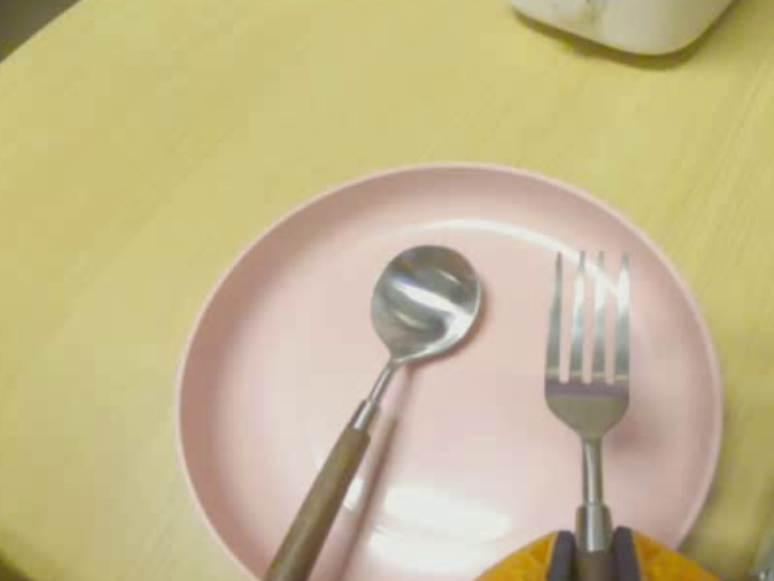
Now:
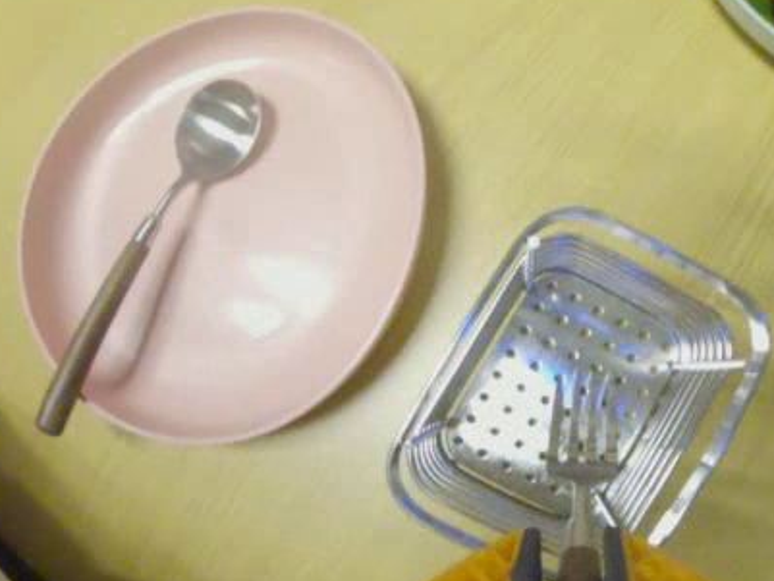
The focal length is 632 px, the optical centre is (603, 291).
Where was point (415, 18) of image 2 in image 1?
[600, 178]
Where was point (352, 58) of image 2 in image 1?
[575, 217]
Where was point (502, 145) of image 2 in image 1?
[729, 299]
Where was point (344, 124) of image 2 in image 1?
[573, 287]
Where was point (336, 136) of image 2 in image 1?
[567, 300]
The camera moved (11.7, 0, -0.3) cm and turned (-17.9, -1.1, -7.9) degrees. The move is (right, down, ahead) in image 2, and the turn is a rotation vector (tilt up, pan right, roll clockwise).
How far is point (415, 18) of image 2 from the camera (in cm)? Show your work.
Match in image 1: (600, 178)
Lens distortion: too large to triangulate
Depth ~ 28.8 cm
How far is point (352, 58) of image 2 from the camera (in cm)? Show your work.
Match in image 1: (575, 217)
Lens distortion: too large to triangulate
Depth ~ 25.1 cm
